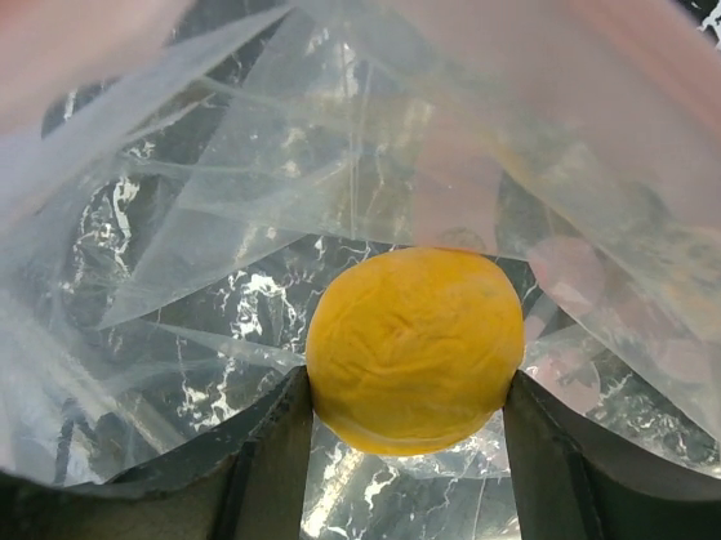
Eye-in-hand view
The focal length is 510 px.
Please check if the yellow fruit's width goes beyond 11 centimetres. (yes/no)

No

Could you estimate how far the yellow fruit is from the camera?

12.3 centimetres

